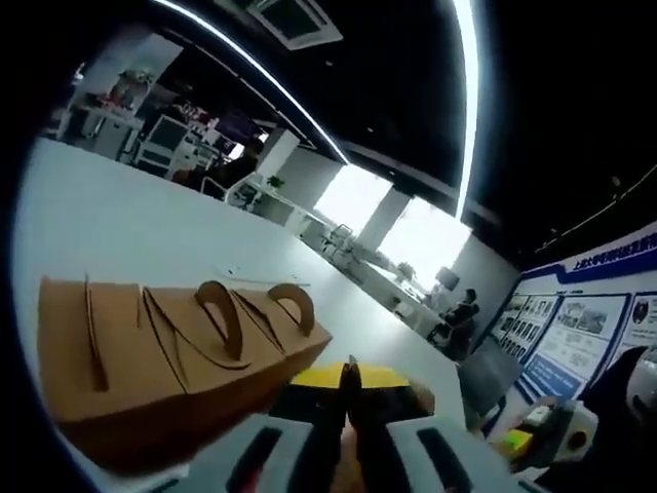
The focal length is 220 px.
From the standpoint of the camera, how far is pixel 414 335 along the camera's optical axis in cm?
84.1

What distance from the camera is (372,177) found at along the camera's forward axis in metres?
5.196

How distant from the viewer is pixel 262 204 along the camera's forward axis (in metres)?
4.239

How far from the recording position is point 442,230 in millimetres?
4520

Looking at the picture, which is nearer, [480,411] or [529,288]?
[480,411]

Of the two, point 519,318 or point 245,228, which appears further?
point 519,318

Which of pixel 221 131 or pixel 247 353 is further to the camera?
pixel 221 131

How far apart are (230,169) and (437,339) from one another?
390.1cm

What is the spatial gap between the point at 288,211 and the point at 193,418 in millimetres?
4318

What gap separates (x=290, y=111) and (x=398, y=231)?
3880 mm

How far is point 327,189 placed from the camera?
5.525m

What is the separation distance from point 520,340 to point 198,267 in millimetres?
3399

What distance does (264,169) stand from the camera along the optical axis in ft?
17.628

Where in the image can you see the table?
(123, 220)

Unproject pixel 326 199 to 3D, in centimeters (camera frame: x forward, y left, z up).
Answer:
(549.6, 47.5, 170.4)

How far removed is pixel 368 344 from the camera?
1.651 ft

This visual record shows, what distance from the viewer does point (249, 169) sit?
1933 millimetres

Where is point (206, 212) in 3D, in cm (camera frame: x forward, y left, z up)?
(59.7, 45.6, 17.5)
